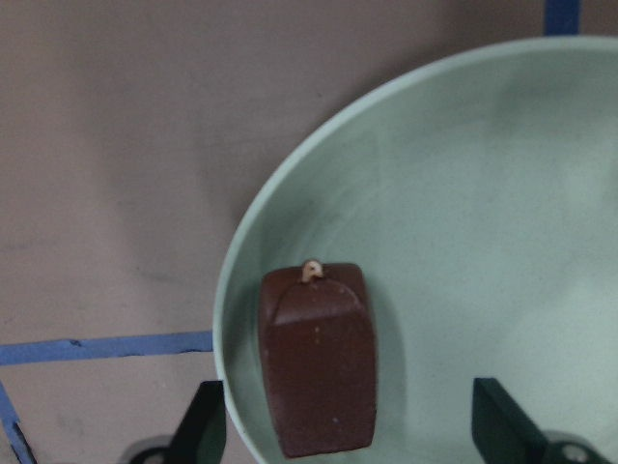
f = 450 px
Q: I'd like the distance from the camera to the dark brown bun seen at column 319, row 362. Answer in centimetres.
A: 13.0 centimetres.
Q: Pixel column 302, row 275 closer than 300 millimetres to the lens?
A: Yep.
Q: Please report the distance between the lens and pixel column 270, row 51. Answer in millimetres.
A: 140 millimetres.
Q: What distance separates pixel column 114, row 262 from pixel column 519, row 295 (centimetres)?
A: 15.2 centimetres.
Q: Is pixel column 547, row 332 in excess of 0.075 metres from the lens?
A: Yep.
